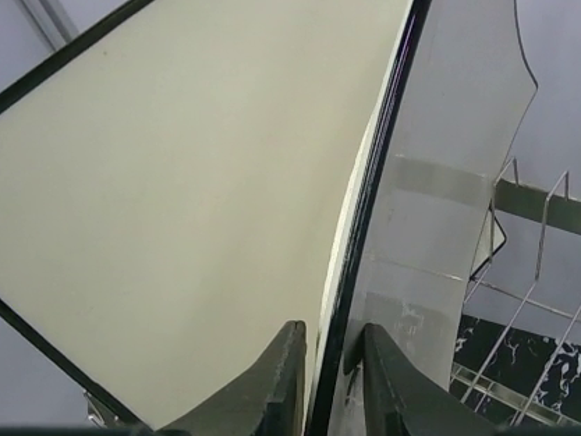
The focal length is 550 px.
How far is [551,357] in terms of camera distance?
60.8 cm

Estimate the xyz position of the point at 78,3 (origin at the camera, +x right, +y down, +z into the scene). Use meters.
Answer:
(-0.227, -0.230, 0.630)

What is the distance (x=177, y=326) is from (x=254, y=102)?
0.085 meters

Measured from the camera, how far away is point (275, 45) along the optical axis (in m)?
0.208

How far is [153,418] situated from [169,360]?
2.1 centimetres

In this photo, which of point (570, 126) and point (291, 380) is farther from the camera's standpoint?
point (570, 126)

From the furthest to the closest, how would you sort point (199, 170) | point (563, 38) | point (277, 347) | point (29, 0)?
point (29, 0) → point (563, 38) → point (199, 170) → point (277, 347)

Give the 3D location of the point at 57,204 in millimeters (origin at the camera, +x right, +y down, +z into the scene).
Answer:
(-66, -4, 163)

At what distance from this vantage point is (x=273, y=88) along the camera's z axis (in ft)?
0.690

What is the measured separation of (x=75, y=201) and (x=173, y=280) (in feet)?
0.139

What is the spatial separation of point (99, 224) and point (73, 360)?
0.042 meters

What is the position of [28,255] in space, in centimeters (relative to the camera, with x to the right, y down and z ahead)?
(-7.3, 1.1, 15.8)

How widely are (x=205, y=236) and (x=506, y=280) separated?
1.588 feet

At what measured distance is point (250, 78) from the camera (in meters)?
0.203

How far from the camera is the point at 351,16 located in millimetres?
231

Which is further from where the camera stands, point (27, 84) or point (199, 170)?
point (199, 170)

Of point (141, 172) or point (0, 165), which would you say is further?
point (141, 172)

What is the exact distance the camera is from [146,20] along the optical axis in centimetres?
17.8

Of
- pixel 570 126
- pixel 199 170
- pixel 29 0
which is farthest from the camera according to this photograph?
pixel 29 0

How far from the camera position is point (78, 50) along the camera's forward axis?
0.167m

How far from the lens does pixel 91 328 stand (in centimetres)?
17.3

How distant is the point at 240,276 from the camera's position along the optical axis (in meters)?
0.208

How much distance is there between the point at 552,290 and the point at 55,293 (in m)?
0.536
